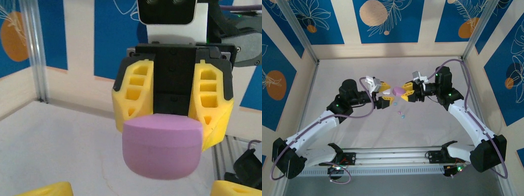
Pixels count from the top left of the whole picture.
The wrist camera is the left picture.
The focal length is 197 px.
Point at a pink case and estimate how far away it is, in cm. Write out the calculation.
Position in the image: (160, 151)
Endpoints: (122, 147), (201, 147)
Span in the image = 201 - 122 = 79 px
Actual span: about 3.5 cm
Distance = focal length * actual span / span in the image = 197 * 3.5 / 79 = 8.7 cm
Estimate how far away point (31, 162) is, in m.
0.518
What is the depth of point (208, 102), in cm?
12.8
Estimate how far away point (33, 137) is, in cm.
59.9
